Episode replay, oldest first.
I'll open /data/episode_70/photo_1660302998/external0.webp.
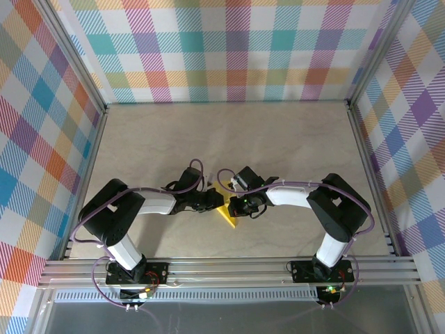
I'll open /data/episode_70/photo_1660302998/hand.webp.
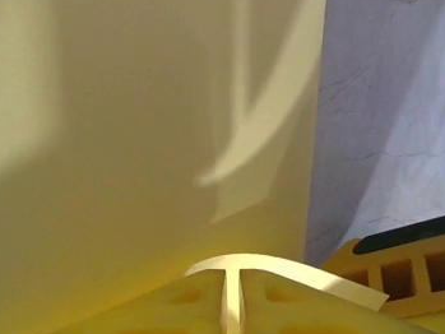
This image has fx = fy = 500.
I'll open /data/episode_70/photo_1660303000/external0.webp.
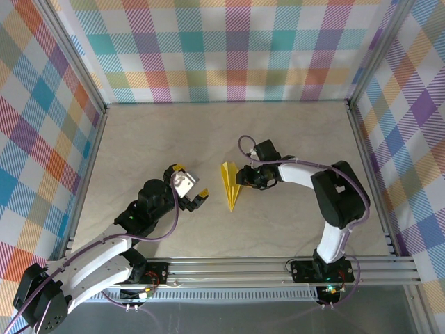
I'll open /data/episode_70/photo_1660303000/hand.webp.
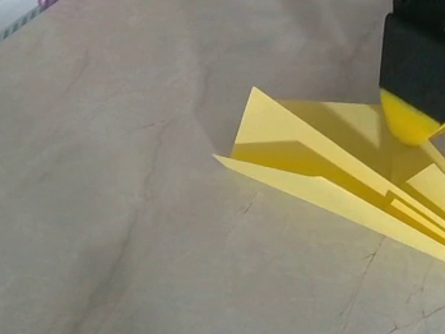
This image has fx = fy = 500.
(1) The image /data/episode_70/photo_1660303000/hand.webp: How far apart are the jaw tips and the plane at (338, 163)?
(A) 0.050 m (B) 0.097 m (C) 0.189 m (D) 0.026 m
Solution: C
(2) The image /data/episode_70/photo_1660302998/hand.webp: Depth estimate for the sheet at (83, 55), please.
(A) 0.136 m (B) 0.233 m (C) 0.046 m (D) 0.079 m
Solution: D
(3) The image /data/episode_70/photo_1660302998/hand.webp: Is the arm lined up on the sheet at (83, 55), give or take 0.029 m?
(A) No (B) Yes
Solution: A
